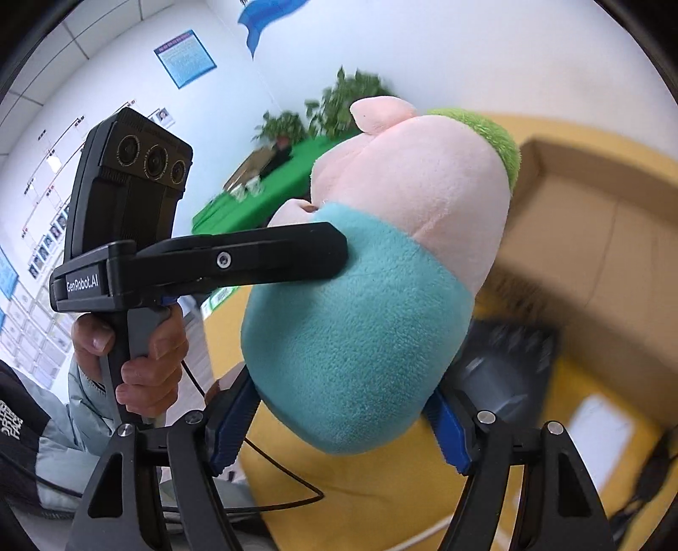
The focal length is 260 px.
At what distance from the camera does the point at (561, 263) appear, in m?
roughly 0.170 meters
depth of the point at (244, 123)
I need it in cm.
roughly 167.8 centimeters
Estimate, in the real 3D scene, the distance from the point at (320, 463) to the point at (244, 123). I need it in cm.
roughly 226.2 centimeters
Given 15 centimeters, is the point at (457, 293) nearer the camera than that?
yes
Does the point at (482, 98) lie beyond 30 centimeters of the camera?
yes
